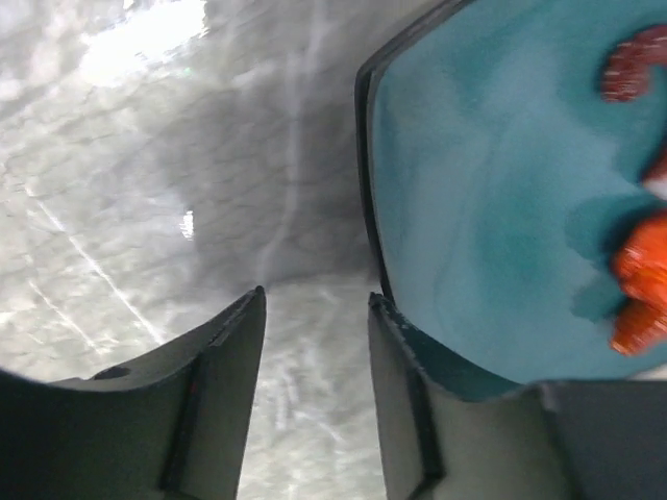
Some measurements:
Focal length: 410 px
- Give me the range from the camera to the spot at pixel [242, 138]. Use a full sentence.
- From the viewpoint of this photo, the spot at pixel [242, 138] is 13 centimetres away.
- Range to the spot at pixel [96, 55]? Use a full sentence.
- Measured from the camera, the spot at pixel [96, 55] is 11 centimetres away.
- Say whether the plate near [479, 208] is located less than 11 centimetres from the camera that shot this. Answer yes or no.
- No.
